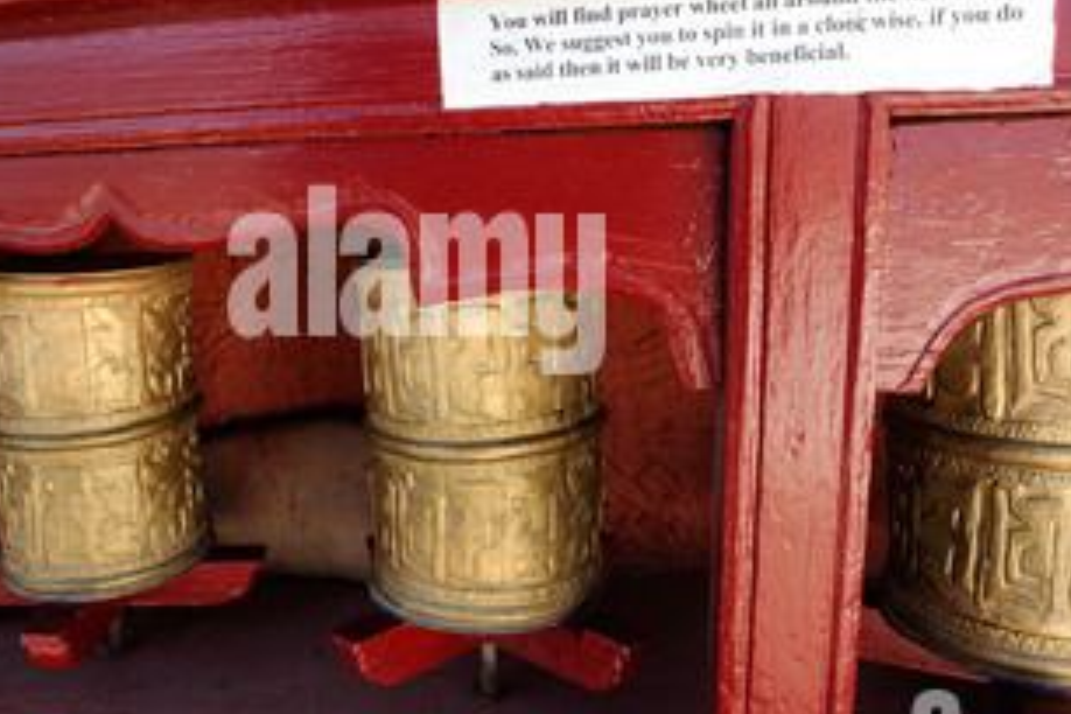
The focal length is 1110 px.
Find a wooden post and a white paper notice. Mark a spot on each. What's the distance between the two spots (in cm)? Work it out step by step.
Wooden post: at (796, 453), depth ≈ 46.7 cm
White paper notice: at (754, 36), depth ≈ 43.8 cm
Gap in the image plane ≈ 17.0 cm
Depth gap = 46.7 - 43.8 = 2.9 cm
Distance = √(gap in the image plane² + depth gap²) = √(17.0² + 2.9²) = 17.2 cm
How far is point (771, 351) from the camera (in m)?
0.459
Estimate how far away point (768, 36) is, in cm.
43.6
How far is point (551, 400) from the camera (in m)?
0.607
